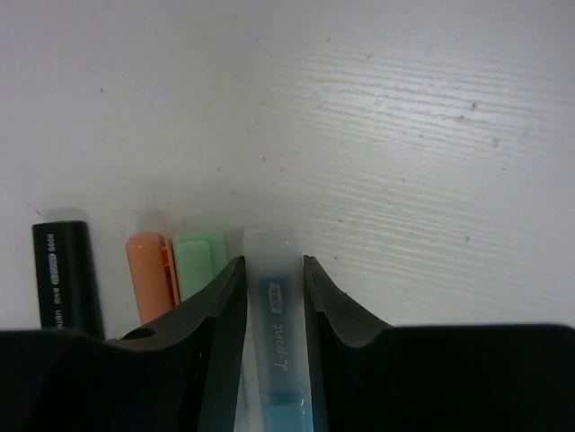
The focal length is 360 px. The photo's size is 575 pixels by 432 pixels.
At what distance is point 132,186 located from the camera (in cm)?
16.7

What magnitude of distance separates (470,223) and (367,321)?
10.5cm

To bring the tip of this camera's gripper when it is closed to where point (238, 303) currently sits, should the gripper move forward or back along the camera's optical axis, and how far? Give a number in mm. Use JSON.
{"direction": "back", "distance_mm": 35}

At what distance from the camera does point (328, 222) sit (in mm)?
164

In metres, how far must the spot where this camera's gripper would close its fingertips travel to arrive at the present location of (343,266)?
0.036

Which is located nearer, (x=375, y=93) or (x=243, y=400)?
(x=375, y=93)

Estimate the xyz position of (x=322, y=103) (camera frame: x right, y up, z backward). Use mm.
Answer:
(15, 51, -157)

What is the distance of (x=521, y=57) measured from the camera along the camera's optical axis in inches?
5.89

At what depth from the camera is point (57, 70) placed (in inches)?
6.37

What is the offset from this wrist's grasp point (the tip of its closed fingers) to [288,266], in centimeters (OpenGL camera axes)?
(0.5, -0.3, -1.3)

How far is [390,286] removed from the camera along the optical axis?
167 mm

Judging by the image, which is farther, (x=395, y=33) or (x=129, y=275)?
(x=129, y=275)

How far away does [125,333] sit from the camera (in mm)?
178

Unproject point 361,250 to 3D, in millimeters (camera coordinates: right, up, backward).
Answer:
(34, -15, -165)

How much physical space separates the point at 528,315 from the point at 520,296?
0.40 inches

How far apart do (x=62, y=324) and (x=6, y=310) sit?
43 mm

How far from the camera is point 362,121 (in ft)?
0.516

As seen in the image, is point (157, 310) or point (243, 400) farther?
point (243, 400)

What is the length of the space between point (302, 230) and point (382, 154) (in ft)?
0.164

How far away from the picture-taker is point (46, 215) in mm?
172

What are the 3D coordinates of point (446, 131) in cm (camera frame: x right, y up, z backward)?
(7.0, 3.8, -15.6)

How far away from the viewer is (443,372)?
0.102 ft

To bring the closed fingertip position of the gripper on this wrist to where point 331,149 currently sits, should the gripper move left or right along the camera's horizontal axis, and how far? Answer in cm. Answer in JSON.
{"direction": "right", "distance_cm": 2.4}

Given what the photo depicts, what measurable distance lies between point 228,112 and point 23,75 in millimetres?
98

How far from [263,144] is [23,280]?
5.49 inches
